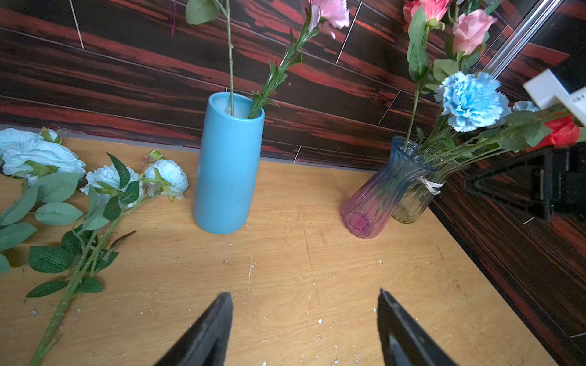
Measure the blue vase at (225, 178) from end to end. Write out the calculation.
Physical span ≈ 21.8 cm
Edges: (217, 233), (238, 95)
Span in the image = √((238 − 217)² + (233 − 95)²) = 140 px
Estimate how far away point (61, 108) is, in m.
0.377
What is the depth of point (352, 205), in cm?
47.8
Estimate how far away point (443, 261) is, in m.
0.552
